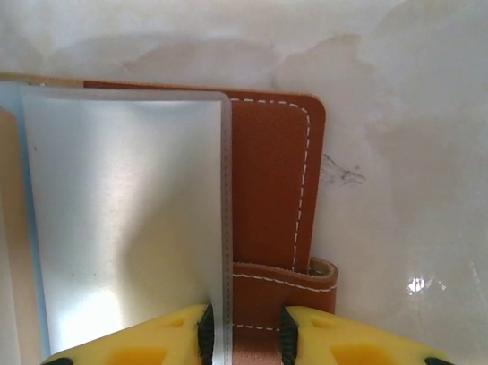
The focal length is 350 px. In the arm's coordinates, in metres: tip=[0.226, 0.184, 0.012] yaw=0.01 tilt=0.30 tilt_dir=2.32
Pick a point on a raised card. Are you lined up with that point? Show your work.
Raised card: at (132, 201)
Where the gripper would land: (249, 321)
Offset right in the image ~ -0.028 m
Offset up in the image ~ 0.033 m
Image right, in the arm's axes = (cos(yaw), sin(yaw)) = (cos(0.01), sin(0.01)) = (1.000, 0.010)
Image up, in the arm's axes = (-sin(yaw), cos(yaw)) = (-0.010, 1.000)
Move = offset right * image right + offset up * image up = -0.028 * (1.000, 0.010) + 0.033 * (-0.010, 1.000) = (-0.028, 0.033) m
Target = tip + move = (0.226, 0.184) + (-0.028, 0.033) = (0.198, 0.217) m
Distance to move = sqrt((-0.028)**2 + 0.033**2) = 0.043 m
Lined up (within 0.02 m)? 0.043 >= 0.02, so no
